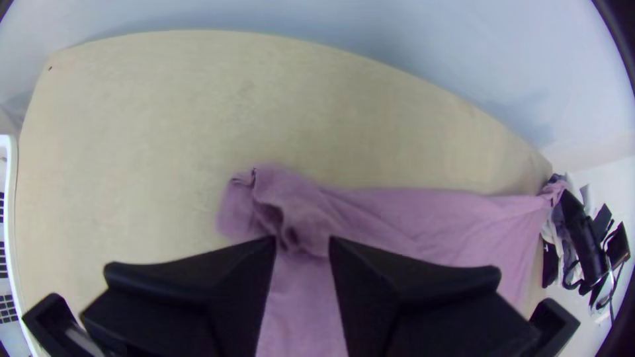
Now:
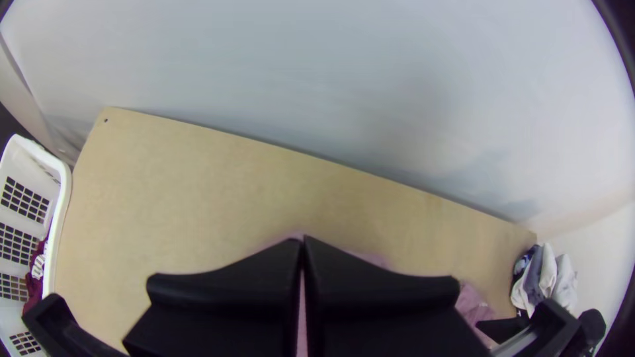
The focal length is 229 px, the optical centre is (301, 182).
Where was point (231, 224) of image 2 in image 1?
[208, 143]
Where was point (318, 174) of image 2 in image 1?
[326, 65]
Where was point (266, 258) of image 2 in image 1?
on the gripper
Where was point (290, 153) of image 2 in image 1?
[284, 42]
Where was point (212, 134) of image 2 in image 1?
[175, 36]
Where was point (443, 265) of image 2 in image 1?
[486, 185]
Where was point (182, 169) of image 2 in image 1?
[135, 86]
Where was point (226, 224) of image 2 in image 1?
[200, 144]
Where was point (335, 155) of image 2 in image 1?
[343, 47]
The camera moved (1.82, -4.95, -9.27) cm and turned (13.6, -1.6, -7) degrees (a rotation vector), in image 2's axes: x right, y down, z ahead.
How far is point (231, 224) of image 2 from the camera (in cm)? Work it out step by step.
In image 1: (208, 143)
Lens distortion: too large to triangulate
Depth by eye ~ 26.4 cm
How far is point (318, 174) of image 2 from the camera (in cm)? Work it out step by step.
In image 1: (326, 65)
Lens distortion: too large to triangulate
Depth by eye ~ 31.4 cm
